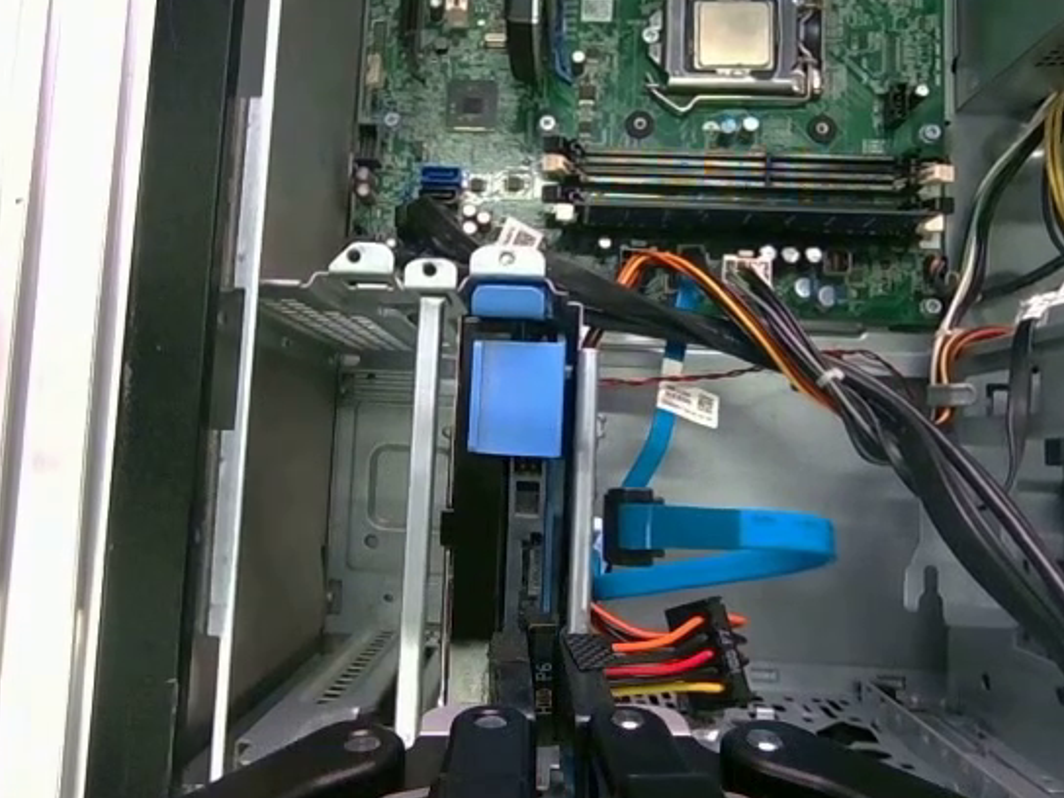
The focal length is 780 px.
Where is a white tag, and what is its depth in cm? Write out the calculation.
Location: (689, 401)
Endpoints: (660, 392), (719, 414)
Apparent size = sqrt((719 - 660)**2 + (414 - 392)**2) = 63 px
Physical size ~ 2.3 cm
Depth = focal length * physical size / apparent size = 780 * 2.3 / 63 = 28.5 cm
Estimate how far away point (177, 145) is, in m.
0.172
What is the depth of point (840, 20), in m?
0.325
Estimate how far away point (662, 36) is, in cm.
32.9
